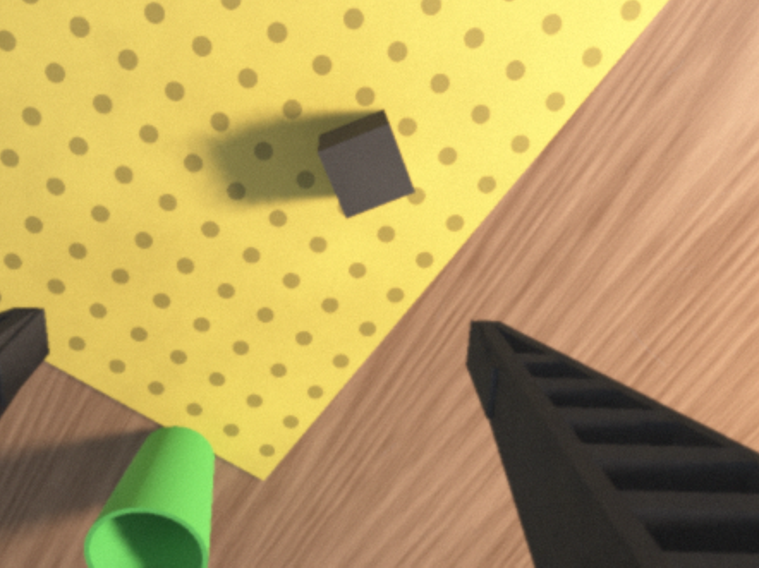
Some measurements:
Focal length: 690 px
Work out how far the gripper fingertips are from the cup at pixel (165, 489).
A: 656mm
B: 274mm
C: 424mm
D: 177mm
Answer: B
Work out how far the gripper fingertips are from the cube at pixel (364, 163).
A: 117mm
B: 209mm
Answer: B
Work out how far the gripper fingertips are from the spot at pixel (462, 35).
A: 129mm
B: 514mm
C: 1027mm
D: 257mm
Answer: D
